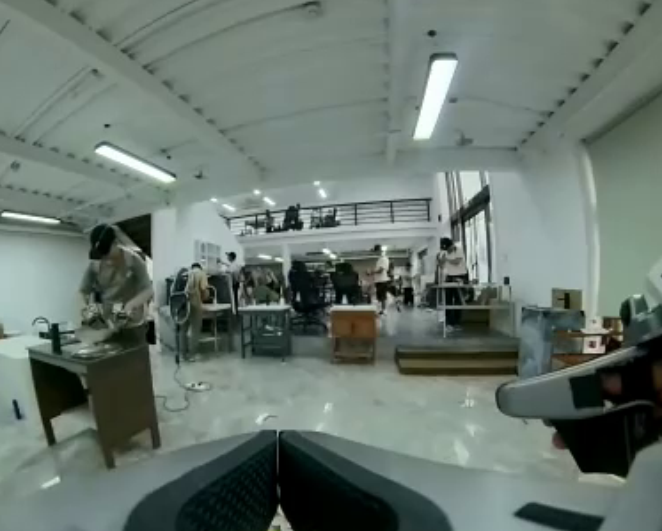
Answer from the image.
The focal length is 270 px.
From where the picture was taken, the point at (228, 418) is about 179 centimeters away.
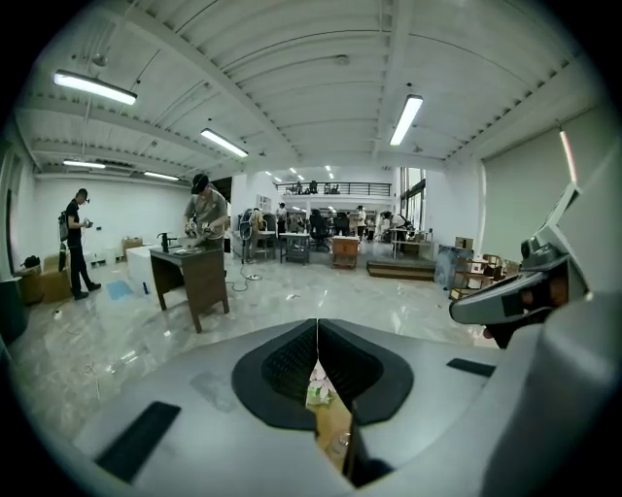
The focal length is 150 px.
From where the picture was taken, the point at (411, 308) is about 163 centimeters away.
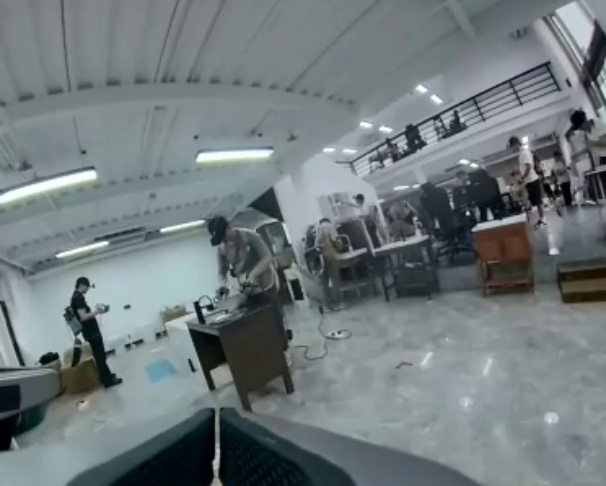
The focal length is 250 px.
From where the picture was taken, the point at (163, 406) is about 168 centimeters away.
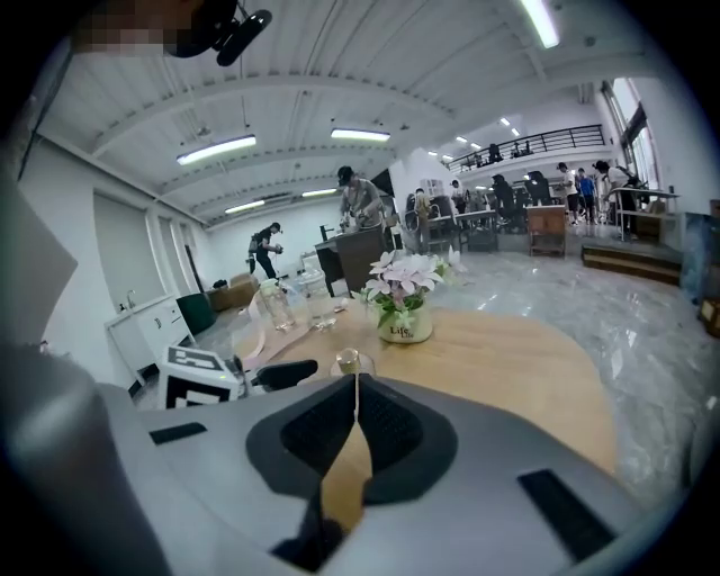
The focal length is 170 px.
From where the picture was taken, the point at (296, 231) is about 460 centimeters away.
